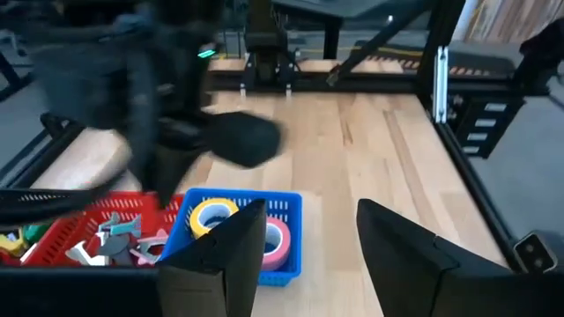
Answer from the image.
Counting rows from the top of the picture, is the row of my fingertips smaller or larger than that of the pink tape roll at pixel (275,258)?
The row number is smaller for the fingertips.
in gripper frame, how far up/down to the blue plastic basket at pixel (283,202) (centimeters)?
It's 12.7 centimeters down in the gripper's frame.
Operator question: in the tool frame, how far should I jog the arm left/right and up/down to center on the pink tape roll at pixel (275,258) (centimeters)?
The in-plane displacement from the gripper axis to the pink tape roll at pixel (275,258) amounts to 2.1 centimeters left and 15.5 centimeters down.
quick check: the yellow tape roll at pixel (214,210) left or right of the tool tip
Left, that's it.
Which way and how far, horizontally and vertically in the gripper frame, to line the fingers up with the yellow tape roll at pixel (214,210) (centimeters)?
Move the gripper 10.2 centimeters left and 13.0 centimeters down.
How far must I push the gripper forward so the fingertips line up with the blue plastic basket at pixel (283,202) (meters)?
0.245 meters from the fingertips.
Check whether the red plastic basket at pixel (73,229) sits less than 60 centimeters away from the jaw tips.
Yes.
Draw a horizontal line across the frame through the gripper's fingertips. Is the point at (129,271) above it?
No.
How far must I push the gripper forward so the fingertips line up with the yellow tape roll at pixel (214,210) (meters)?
0.230 meters ahead.
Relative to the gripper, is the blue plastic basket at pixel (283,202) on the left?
Yes.
